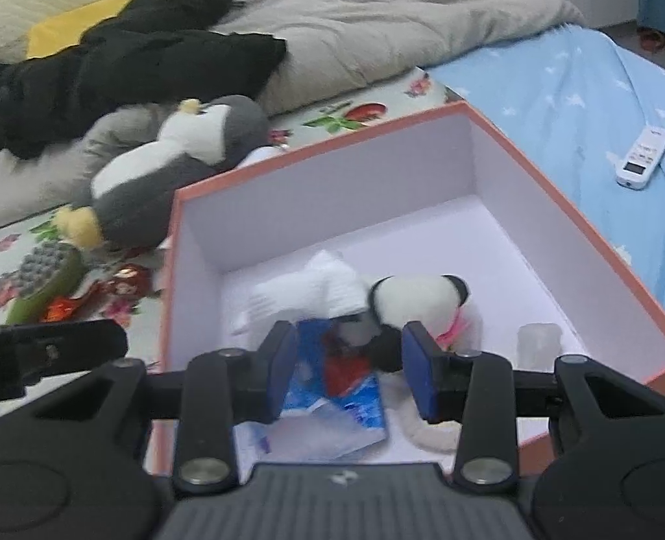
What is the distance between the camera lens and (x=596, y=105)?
58.3 centimetres

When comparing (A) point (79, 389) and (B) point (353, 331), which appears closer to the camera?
(A) point (79, 389)

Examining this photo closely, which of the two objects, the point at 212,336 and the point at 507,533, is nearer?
the point at 507,533

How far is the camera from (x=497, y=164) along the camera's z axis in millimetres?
416

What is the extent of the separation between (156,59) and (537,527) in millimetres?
777

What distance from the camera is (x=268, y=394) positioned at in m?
0.105

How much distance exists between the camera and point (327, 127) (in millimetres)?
703

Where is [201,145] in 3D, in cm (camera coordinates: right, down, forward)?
(-16.8, -15.6, 58.4)

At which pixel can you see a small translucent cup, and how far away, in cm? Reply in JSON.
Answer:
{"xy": [537, 338], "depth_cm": 35.1}

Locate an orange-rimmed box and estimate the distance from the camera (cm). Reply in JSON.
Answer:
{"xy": [586, 224], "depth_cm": 28.9}

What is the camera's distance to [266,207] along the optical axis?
0.482 m

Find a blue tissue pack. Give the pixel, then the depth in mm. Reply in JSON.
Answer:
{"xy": [358, 393], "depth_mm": 365}

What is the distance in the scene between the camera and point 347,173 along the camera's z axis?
0.475 m

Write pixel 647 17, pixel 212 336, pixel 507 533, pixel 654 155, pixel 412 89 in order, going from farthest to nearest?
pixel 647 17, pixel 412 89, pixel 654 155, pixel 212 336, pixel 507 533

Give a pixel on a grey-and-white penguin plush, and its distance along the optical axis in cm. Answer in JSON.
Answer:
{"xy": [184, 166], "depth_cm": 56.8}

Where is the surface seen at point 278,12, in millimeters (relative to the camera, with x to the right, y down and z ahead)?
(-118, -535, 901)

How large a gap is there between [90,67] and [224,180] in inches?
19.74

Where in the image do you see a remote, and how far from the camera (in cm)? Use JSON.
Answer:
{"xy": [645, 157], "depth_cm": 47.4}

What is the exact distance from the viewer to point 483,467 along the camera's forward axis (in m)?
0.066

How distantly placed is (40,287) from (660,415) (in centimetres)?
63.9

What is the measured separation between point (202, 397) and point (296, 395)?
9.66 inches

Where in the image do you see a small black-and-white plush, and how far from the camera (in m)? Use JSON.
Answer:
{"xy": [418, 303], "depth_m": 0.333}

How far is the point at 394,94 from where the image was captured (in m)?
0.732
